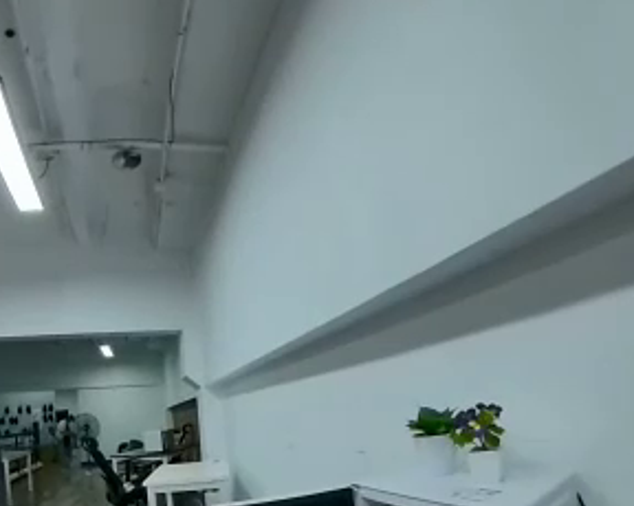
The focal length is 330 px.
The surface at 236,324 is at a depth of 7.2 ft.
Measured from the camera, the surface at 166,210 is 9.8 ft away.
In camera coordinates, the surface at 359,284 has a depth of 3.5 ft.
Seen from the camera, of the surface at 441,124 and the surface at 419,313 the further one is the surface at 419,313.
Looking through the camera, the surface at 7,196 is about 7.5 ft away.
